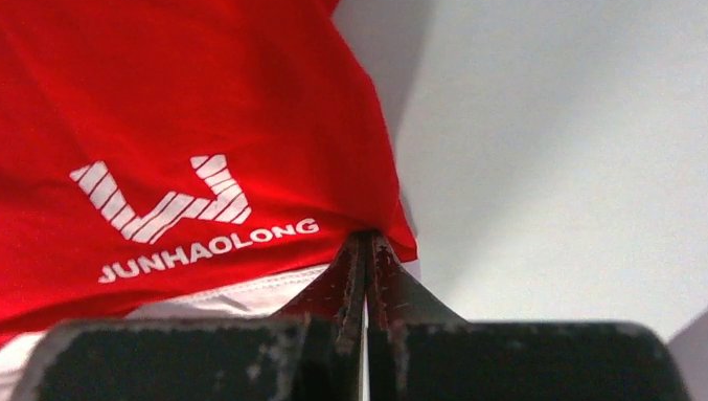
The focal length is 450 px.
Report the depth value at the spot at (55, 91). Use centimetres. 10.2 cm
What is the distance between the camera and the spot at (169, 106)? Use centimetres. 10.8 cm
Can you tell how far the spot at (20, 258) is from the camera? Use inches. 5.2 in
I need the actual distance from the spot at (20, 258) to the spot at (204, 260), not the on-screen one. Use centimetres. 5.1 cm
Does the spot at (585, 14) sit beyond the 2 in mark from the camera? yes
